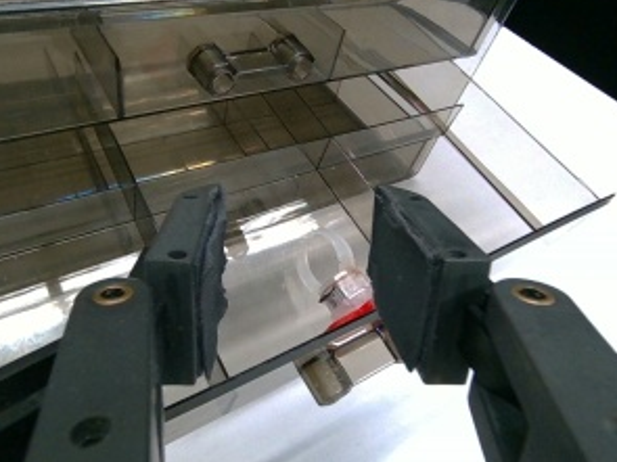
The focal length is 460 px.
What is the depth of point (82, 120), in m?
0.116
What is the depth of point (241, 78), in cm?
12.2
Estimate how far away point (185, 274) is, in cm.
7.2
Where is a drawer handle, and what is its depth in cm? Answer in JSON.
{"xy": [327, 371], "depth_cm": 11.0}
